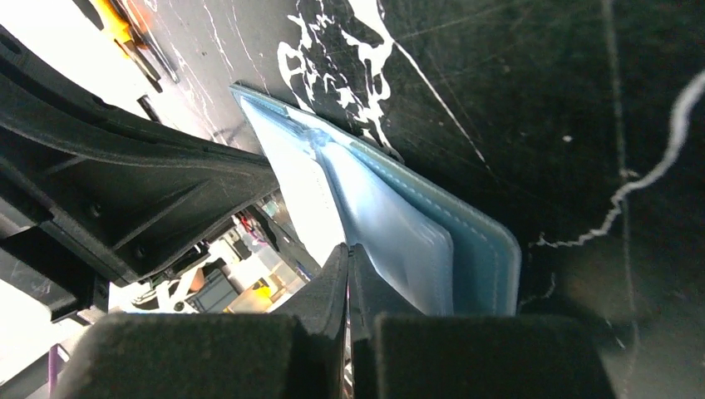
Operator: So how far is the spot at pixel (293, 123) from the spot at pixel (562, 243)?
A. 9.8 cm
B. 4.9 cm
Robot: A. 9.8 cm
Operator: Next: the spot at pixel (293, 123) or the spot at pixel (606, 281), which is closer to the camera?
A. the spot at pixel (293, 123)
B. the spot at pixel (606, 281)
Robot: B. the spot at pixel (606, 281)
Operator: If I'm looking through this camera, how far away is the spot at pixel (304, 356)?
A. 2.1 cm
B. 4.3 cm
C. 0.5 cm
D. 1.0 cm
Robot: B. 4.3 cm
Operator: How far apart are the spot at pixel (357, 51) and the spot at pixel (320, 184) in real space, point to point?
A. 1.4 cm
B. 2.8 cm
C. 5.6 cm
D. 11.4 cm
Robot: C. 5.6 cm
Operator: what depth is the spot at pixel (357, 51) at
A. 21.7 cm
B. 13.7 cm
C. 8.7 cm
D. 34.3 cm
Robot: C. 8.7 cm
